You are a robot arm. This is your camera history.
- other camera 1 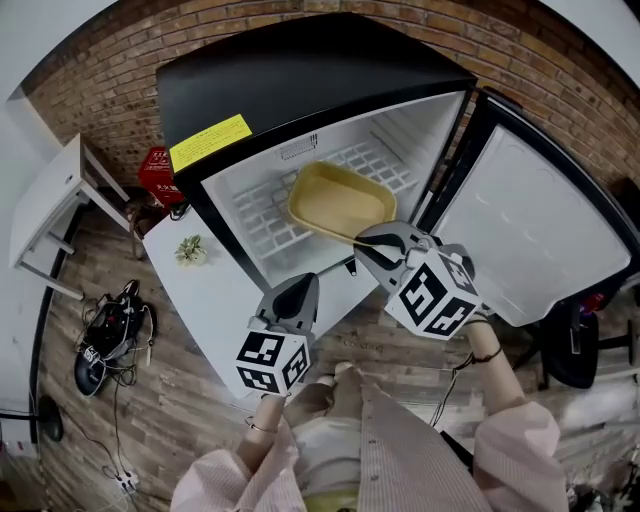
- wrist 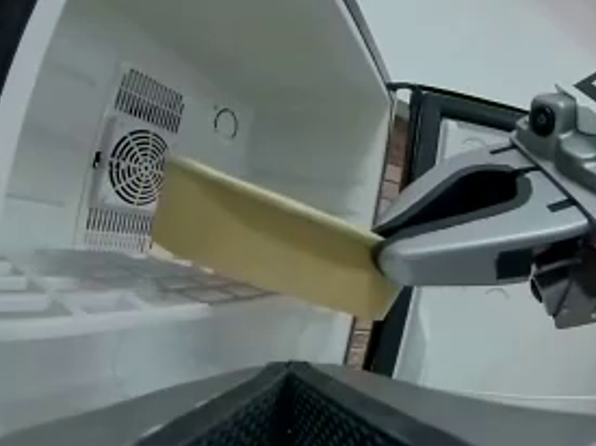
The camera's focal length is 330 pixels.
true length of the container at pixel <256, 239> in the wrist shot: 13.4 cm
